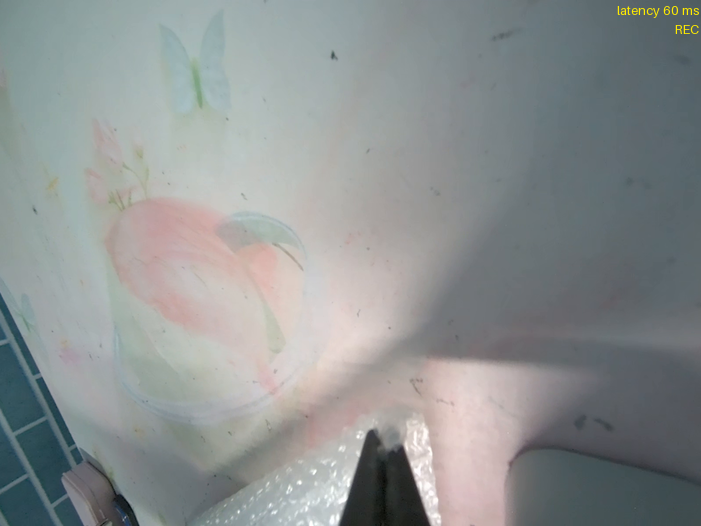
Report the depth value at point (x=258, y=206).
Approximately 135 mm.
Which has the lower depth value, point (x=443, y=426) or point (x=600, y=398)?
That would be point (x=600, y=398).
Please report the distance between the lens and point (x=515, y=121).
Maybe 76 mm.
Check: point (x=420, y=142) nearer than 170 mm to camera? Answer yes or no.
yes
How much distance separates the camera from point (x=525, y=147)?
I'd say 76 mm.
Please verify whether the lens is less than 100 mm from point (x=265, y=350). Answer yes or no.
no
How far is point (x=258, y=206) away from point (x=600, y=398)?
My estimate is 140 mm.
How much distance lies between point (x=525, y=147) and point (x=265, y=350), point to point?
Close to 143 mm.
